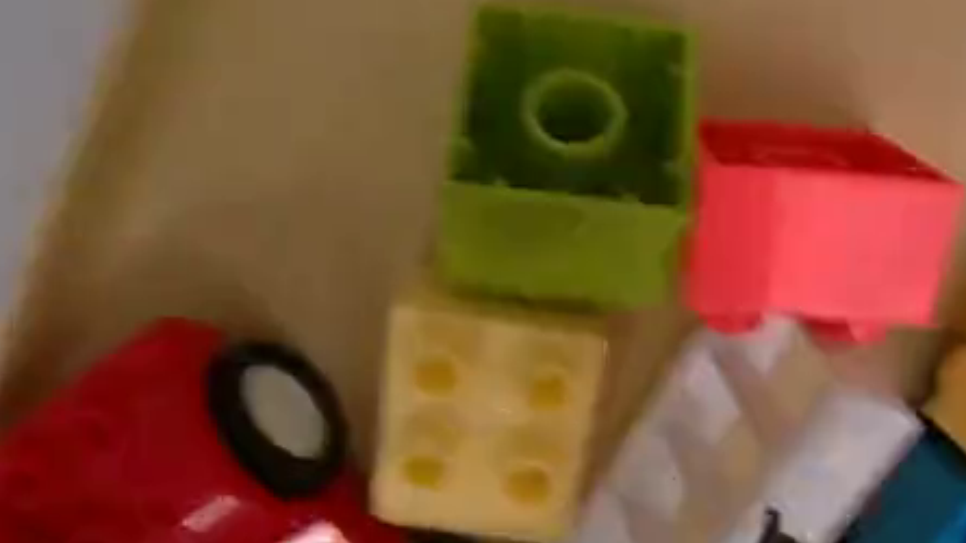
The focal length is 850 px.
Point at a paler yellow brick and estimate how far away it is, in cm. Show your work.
Position in the image: (491, 413)
Edges: (380, 401), (593, 433)
Size in the image = √((593 - 380)² + (433 - 401)²) = 215 px
Physical size ≈ 3.4 cm
Distance = focal length · physical size / size in the image = 850 · 3.4 / 215 = 13.4 cm
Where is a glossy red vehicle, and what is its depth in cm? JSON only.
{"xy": [318, 533], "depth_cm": 13.4}
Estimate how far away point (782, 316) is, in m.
0.121
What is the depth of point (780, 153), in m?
0.114
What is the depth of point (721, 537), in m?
0.115
